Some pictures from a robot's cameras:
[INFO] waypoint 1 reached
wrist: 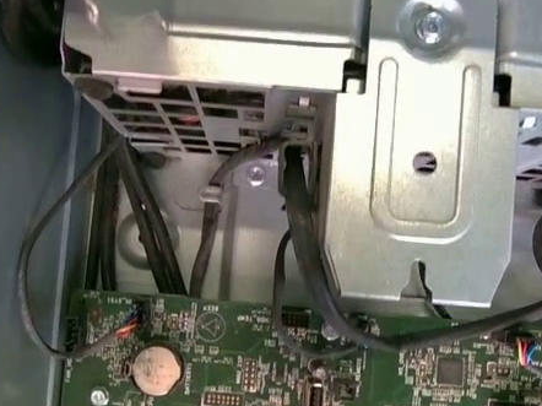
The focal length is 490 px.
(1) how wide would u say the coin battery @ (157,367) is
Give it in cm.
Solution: 2.0 centimetres
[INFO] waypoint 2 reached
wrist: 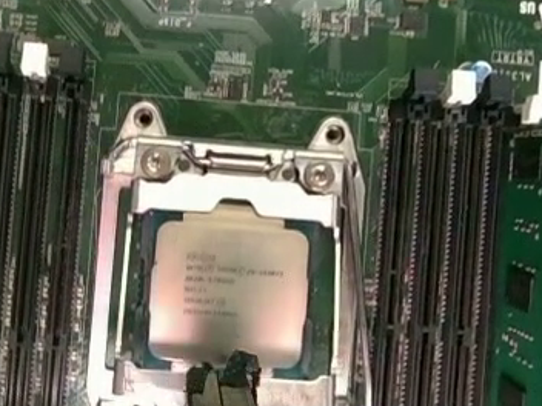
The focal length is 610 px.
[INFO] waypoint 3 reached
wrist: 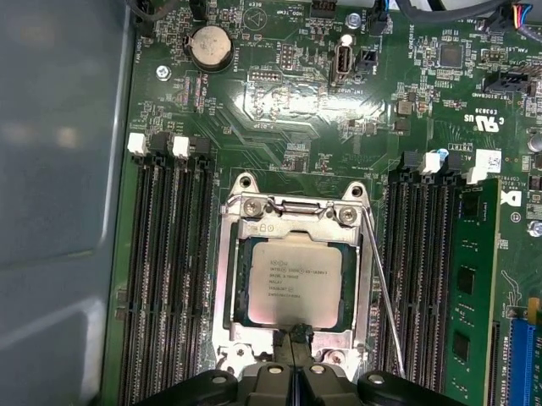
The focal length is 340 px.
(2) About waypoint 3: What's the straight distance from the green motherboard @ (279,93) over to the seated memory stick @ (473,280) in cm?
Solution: 12.7 centimetres
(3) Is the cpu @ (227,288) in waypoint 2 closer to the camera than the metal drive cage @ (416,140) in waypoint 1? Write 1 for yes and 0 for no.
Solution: 0
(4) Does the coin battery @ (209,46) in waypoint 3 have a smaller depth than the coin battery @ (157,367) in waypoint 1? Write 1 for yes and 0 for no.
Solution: 1
